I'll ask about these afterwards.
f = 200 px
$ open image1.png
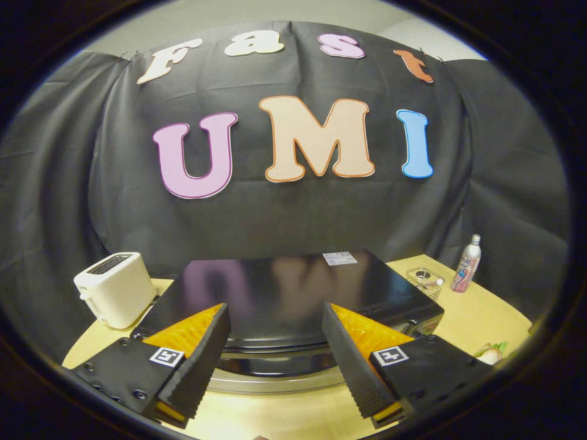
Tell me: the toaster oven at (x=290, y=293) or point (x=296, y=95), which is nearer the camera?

the toaster oven at (x=290, y=293)

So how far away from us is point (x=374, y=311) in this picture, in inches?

7 inches

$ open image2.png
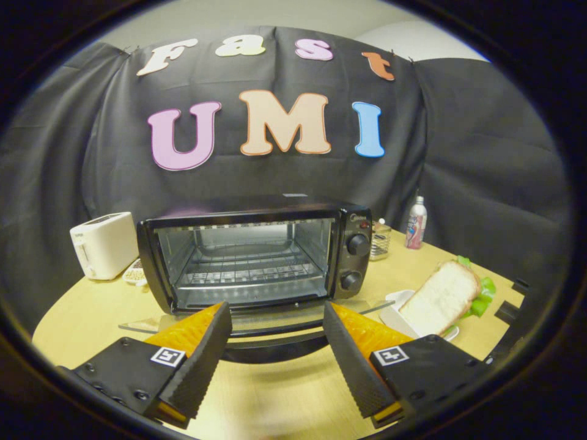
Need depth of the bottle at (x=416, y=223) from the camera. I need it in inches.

22 inches

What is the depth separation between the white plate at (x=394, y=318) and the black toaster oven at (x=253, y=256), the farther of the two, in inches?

7 inches

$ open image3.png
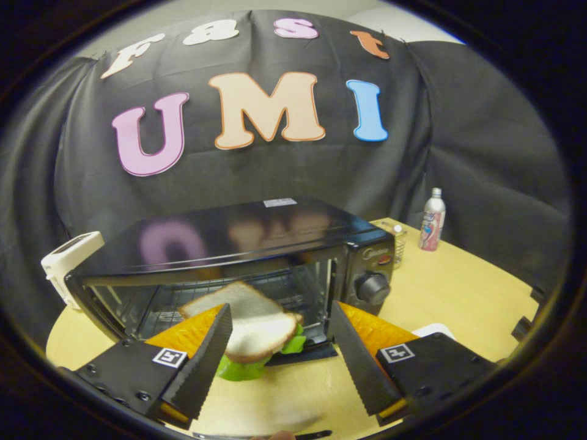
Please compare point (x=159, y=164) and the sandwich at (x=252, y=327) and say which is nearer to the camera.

the sandwich at (x=252, y=327)

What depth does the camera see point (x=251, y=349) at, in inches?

5 inches

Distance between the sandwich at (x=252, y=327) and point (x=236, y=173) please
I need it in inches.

20 inches

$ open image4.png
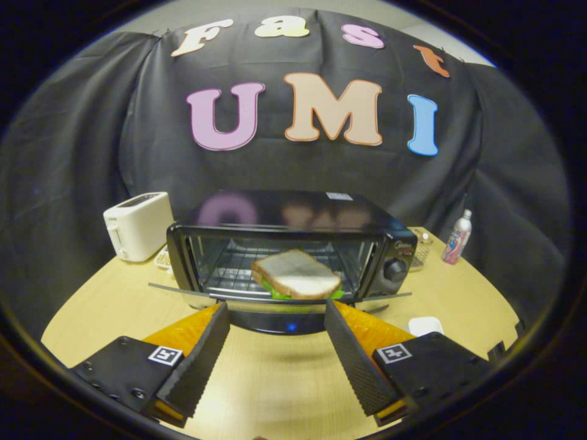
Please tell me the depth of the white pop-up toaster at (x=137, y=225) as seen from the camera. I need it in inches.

16 inches

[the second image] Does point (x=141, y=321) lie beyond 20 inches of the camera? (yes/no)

no

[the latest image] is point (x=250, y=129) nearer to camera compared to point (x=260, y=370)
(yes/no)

no

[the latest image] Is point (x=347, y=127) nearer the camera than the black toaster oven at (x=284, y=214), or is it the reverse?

the black toaster oven at (x=284, y=214)

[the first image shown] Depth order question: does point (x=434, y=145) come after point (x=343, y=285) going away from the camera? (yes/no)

yes

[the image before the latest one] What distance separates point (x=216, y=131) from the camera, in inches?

20 inches

